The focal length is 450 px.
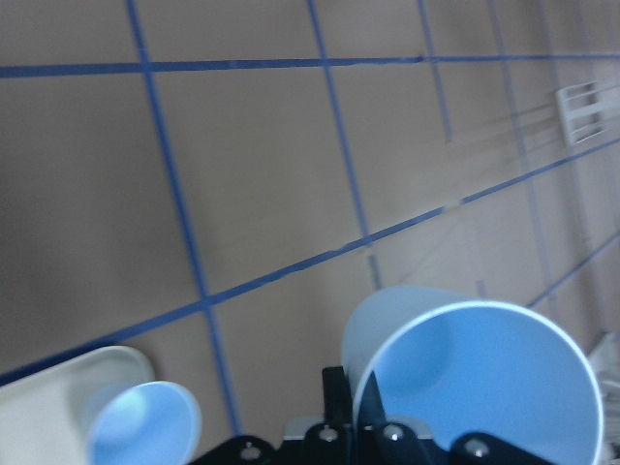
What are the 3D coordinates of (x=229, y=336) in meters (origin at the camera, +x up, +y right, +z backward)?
(-0.105, -0.086, -0.460)

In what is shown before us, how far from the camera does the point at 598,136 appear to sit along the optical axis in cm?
119.8

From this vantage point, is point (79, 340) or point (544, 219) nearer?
point (79, 340)

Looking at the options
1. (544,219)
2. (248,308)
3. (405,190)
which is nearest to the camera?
(248,308)

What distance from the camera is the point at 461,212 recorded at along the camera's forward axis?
0.754m

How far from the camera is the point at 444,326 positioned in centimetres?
19.9

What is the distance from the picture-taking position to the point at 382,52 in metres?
0.669

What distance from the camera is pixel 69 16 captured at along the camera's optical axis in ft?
1.309

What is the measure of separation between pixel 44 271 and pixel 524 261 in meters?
0.810

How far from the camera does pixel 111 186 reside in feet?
1.328

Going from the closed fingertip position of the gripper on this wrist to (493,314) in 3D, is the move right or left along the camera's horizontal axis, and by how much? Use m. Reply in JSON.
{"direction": "right", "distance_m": 0.060}

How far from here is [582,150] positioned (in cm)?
111.7

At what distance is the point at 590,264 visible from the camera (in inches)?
42.25

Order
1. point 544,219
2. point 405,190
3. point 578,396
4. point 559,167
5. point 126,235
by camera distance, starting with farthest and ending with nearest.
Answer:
point 559,167 > point 544,219 > point 405,190 > point 126,235 > point 578,396

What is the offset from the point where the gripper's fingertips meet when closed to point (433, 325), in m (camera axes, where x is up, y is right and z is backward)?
(0.016, 0.042, -0.041)

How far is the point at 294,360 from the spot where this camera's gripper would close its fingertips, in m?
0.360

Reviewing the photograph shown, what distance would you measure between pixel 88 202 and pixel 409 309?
0.333 m

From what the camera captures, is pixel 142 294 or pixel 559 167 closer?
pixel 142 294

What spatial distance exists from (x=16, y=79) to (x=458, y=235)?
624 mm

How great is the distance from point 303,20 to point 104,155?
31.9cm

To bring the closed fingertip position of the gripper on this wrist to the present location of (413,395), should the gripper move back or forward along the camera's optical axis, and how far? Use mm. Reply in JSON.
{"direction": "forward", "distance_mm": 45}

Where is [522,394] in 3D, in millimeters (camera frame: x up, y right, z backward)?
(-61, 80, -171)

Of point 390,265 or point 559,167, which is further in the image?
point 559,167

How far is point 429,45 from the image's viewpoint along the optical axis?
0.748 meters

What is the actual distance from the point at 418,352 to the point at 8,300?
1.034 ft

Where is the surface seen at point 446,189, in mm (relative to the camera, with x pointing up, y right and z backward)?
(73, 218, -734)

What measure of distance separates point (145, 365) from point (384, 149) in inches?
16.78
